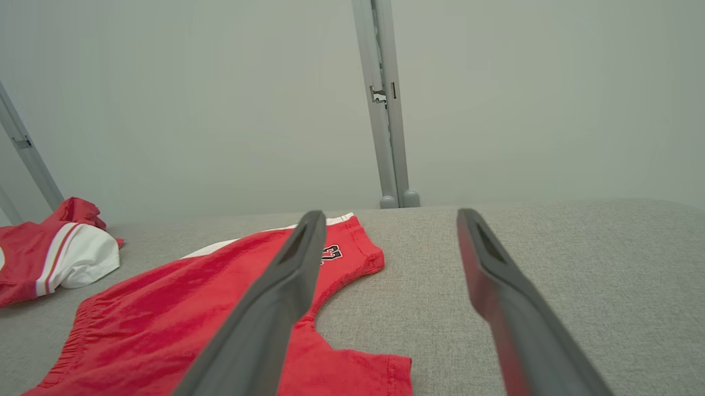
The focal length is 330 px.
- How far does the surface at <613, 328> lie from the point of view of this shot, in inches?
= 9.1
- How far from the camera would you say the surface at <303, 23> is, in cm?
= 65.4
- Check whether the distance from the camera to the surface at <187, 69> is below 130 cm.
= yes
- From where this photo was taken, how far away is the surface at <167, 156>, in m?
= 0.855
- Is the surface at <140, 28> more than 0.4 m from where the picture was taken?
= yes
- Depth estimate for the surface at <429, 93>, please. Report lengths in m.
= 0.679
